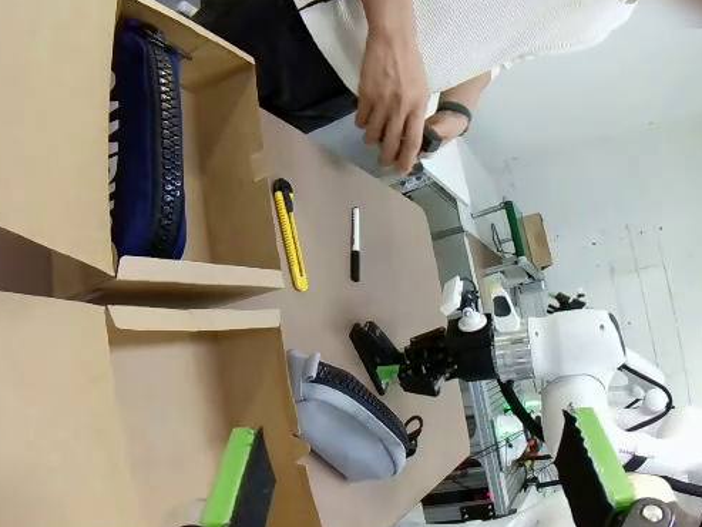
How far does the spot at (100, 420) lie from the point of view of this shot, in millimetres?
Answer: Close to 248 millimetres.
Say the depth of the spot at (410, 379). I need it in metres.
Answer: Somewhere near 0.701 metres.
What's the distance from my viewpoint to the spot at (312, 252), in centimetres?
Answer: About 70.6 centimetres.
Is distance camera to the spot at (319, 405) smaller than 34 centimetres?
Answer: No
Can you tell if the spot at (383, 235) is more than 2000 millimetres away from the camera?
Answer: No
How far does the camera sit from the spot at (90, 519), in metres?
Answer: It's 0.209 metres away.
